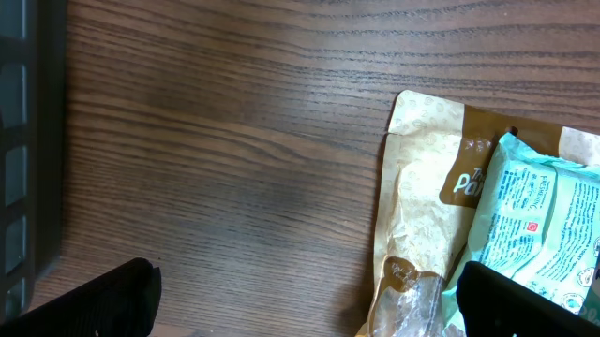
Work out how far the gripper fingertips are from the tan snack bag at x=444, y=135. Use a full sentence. The distance separating the tan snack bag from the fingertips is 5.5 inches.
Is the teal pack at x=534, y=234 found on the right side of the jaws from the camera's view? yes
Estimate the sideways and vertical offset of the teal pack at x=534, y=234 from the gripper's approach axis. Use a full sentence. It's 5.4 inches to the right and 1.5 inches down in the gripper's frame.
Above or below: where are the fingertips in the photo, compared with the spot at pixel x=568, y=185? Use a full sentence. In the photo, the fingertips are below the spot at pixel x=568, y=185.
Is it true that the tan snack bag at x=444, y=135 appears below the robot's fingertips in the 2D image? No.
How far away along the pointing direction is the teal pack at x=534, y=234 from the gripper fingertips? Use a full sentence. For the fingertips to be even with the teal pack at x=534, y=234, the arm must advance 2.7 inches.
